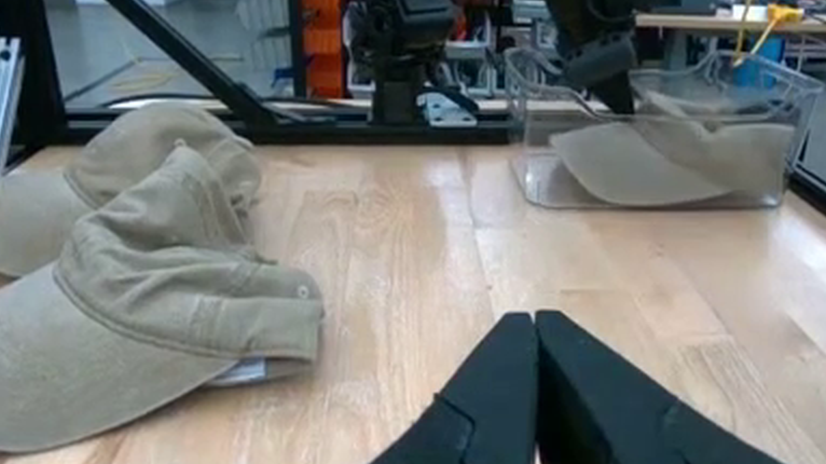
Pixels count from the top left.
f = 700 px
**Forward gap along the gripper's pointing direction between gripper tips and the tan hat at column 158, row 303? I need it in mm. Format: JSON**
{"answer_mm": 217}

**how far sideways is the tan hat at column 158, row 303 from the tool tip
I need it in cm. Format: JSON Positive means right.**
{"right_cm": -16.4}

